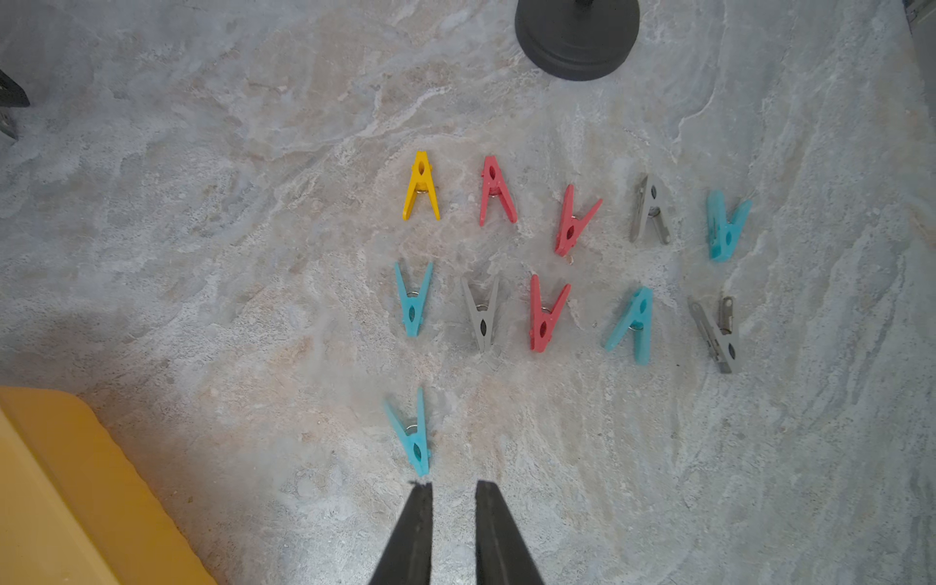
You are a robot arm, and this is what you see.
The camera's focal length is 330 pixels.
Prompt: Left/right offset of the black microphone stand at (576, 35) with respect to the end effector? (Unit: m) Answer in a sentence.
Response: The arm's lateral step to align the jaws with the black microphone stand at (576, 35) is 0.106 m to the right.

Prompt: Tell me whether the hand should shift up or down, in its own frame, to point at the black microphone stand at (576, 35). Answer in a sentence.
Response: To aim directly at the black microphone stand at (576, 35), the end effector must shift, in its own frame, up.

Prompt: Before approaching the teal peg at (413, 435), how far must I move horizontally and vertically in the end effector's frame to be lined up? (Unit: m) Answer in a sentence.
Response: The in-plane displacement from the gripper axis to the teal peg at (413, 435) amounts to 0.030 m to the left and 0.090 m down.

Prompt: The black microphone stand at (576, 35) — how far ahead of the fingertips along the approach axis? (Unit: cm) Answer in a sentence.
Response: Measured along the approach axis, the fingertips are short of the black microphone stand at (576, 35) by 29.8 cm.

